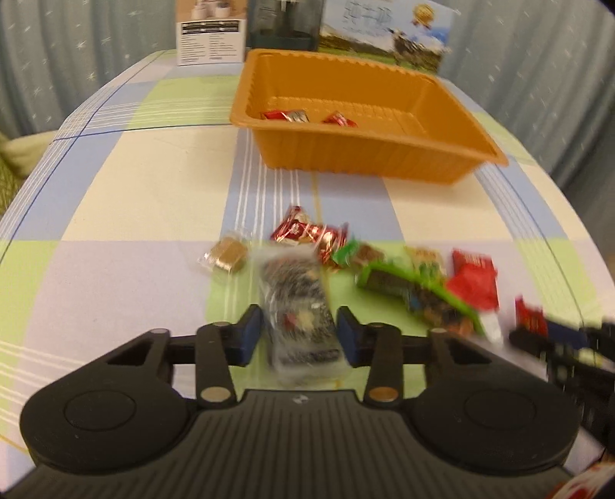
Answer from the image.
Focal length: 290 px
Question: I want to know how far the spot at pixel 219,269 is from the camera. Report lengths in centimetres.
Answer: Roughly 18.5 cm.

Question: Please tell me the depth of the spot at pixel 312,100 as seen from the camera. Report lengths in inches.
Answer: Roughly 14.2 in.

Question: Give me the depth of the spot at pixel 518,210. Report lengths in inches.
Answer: Roughly 11.2 in.

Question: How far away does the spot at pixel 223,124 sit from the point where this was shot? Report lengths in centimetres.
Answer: Roughly 30.7 cm.

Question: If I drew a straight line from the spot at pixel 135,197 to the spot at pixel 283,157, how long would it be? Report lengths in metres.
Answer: Roughly 0.139 m.

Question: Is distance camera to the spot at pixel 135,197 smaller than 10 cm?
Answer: No.

